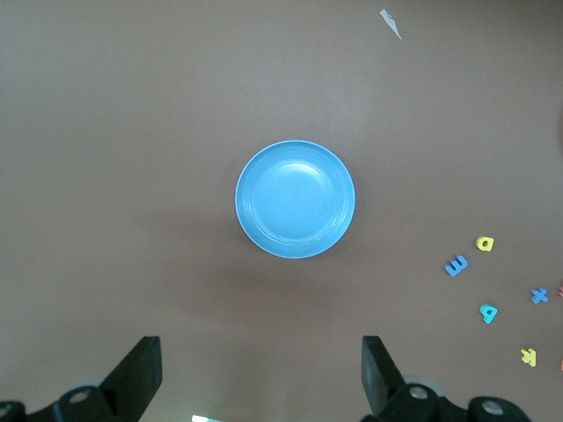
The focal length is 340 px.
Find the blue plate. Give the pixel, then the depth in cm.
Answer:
[296,198], 57.9 cm

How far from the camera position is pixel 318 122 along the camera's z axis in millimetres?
565

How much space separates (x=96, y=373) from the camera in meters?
0.654

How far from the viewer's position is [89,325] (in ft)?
2.086

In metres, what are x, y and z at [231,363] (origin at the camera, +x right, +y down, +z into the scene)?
(-0.099, 0.282, 0.644)

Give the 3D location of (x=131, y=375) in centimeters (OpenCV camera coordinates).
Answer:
(-5.5, 5.8, 12.1)

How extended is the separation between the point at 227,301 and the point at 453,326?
1.371 ft

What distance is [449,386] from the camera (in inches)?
25.39

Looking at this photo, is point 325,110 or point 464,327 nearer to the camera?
point 325,110

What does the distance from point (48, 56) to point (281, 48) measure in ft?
1.254

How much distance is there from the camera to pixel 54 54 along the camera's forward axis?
0.553 meters

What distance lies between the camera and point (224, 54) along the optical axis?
548mm

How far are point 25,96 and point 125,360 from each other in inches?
24.79

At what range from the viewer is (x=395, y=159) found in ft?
1.880

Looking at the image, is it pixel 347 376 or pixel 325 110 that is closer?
pixel 325 110

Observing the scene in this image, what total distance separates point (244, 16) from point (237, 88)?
11.1 cm

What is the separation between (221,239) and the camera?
602mm

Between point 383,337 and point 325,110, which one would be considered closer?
point 325,110
